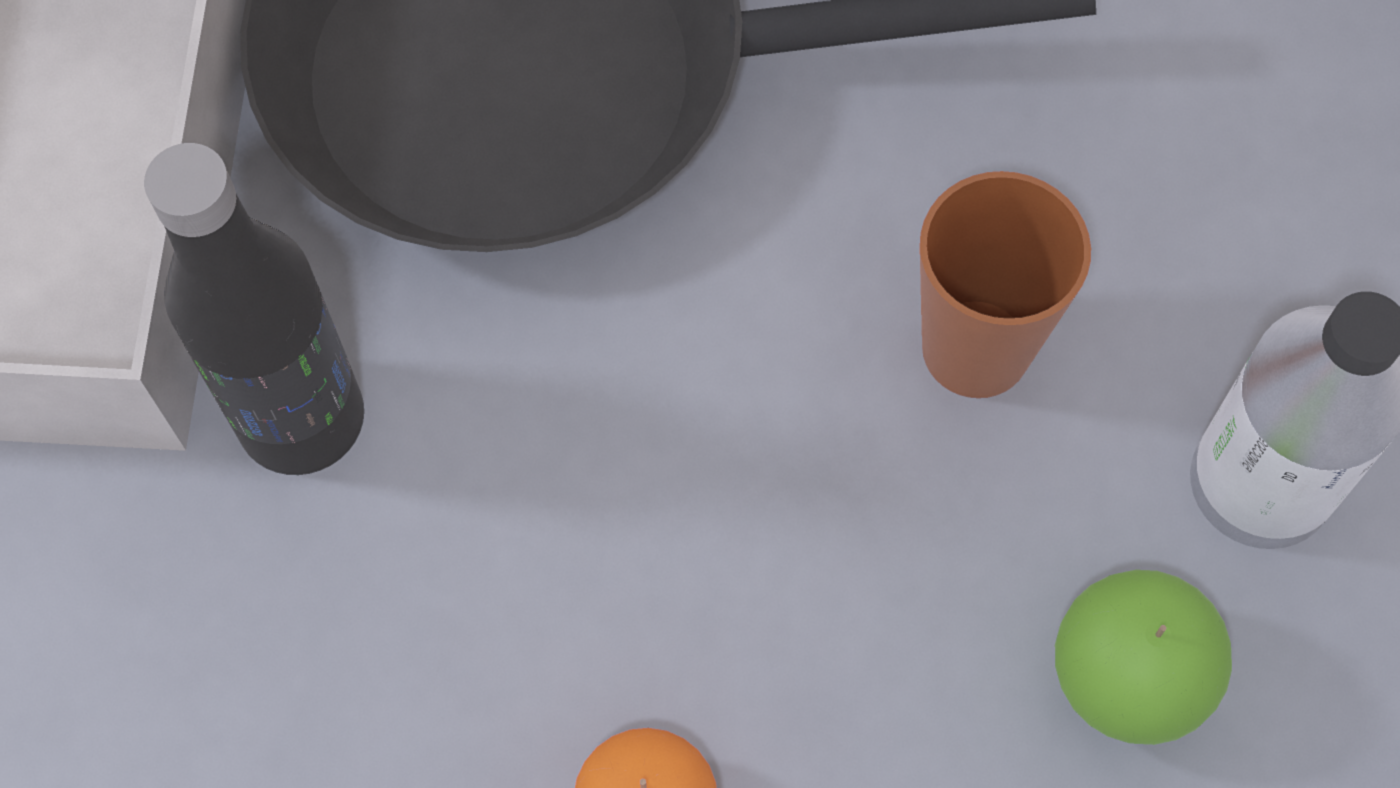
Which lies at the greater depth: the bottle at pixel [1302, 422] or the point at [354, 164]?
I think the point at [354, 164].
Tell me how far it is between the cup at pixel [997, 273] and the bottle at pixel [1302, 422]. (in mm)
About 181 mm, straight-line.
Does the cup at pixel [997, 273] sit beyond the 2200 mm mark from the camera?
No.
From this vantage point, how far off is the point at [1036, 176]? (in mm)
That's 1028 mm.
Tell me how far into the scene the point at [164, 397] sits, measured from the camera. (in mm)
Approximately 936 mm.
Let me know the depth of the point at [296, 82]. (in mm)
That's 1034 mm.
